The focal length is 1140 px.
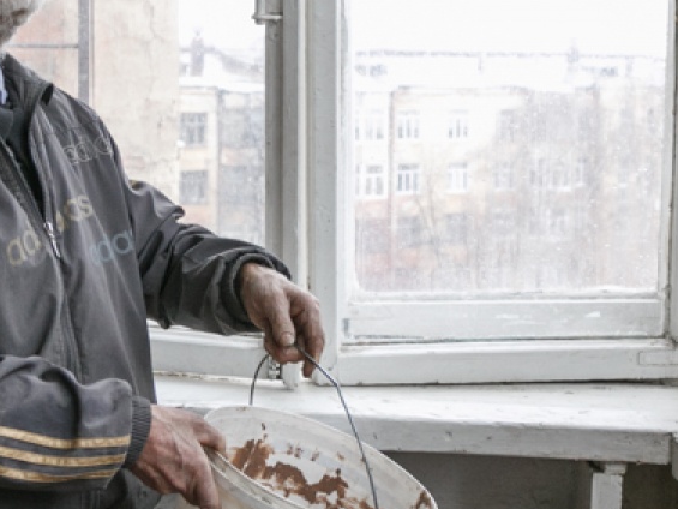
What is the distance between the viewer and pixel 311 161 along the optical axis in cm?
196

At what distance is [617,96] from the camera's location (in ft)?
6.59

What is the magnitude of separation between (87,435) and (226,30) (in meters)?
0.95

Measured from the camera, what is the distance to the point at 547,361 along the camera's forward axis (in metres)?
2.01

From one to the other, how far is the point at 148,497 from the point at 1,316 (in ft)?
1.18

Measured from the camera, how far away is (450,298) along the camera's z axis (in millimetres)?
2061

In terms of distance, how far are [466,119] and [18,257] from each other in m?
0.88

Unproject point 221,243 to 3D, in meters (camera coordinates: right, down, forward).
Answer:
(-0.18, -0.02, 1.72)

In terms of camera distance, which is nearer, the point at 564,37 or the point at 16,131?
the point at 16,131

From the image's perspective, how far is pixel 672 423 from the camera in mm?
1772

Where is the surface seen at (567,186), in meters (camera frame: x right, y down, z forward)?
(0.40, -0.12, 2.03)

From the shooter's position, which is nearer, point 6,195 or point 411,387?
point 6,195

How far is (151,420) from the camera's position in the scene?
53.6 inches

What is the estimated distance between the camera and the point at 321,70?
6.38 feet

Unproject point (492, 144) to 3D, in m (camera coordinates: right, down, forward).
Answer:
(0.27, -0.19, 2.01)

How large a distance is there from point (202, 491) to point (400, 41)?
3.09ft

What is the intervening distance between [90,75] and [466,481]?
3.30 feet

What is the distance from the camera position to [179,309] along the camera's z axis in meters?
1.72

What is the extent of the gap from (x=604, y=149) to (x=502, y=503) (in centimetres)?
65

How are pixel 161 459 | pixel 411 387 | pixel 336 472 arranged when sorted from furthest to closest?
pixel 411 387 > pixel 336 472 > pixel 161 459

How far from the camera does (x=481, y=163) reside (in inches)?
79.4

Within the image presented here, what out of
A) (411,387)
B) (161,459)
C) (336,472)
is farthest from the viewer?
(411,387)
